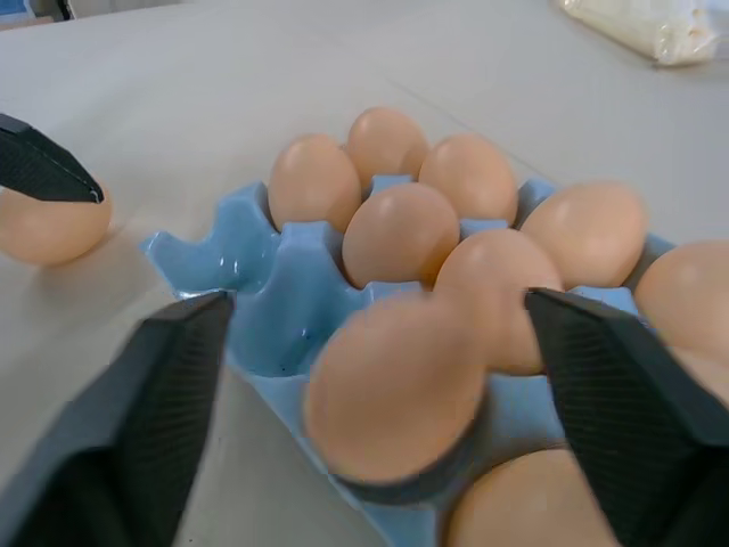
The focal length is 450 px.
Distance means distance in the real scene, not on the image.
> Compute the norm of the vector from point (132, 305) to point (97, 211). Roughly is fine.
5 cm
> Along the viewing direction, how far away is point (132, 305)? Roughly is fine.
19 cm
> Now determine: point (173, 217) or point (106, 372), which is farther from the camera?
point (173, 217)
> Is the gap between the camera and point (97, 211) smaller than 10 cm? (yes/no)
no
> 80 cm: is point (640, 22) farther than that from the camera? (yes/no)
no
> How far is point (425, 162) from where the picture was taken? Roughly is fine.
20 cm
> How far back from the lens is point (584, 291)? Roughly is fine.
14 cm
